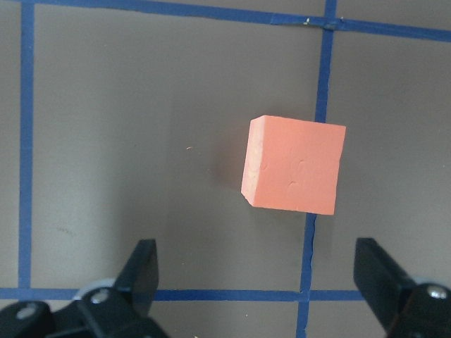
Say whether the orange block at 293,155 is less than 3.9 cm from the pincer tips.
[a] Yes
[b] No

b

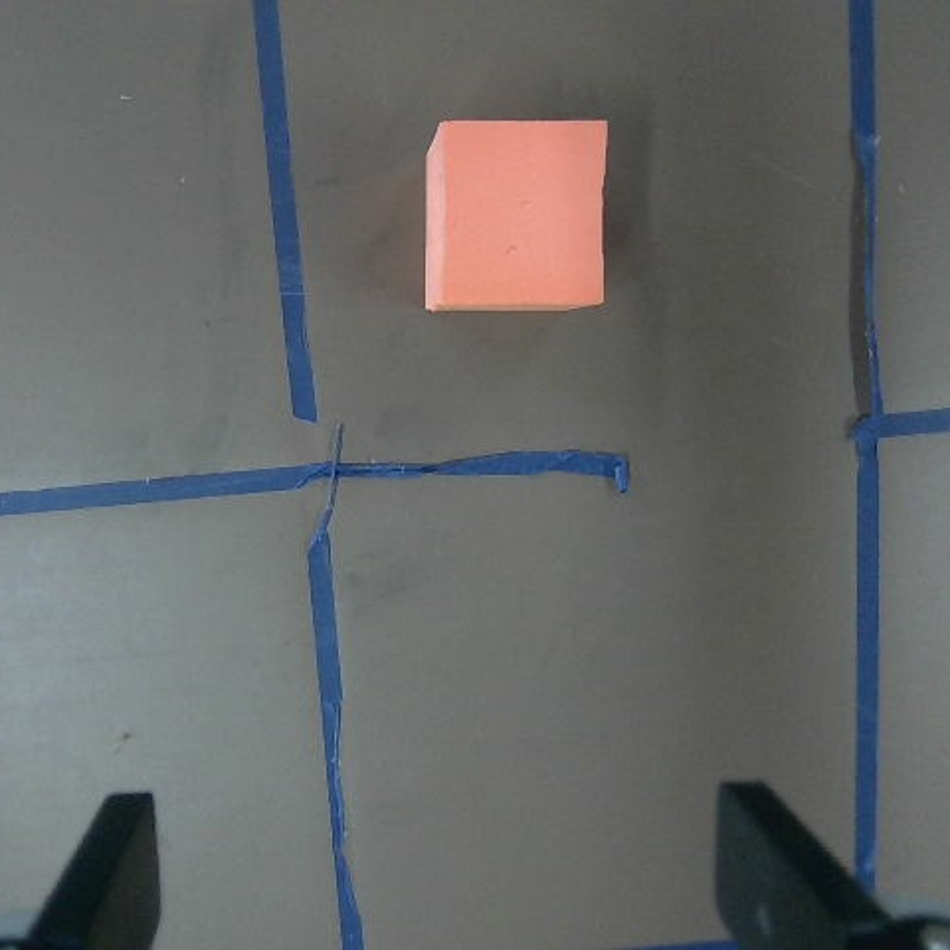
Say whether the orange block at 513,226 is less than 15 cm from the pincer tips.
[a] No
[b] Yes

a

